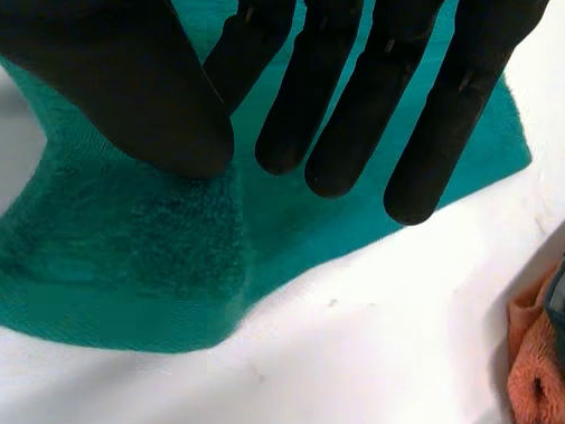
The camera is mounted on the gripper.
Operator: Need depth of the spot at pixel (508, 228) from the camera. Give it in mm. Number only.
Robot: 320
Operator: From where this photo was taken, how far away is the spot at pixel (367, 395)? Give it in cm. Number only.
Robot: 23.5
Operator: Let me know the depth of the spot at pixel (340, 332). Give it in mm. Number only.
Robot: 231
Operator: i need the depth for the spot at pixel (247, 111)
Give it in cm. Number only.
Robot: 21.7
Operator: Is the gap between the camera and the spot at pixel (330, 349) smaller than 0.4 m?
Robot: Yes.
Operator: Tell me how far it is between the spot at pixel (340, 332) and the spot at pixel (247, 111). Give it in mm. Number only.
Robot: 123
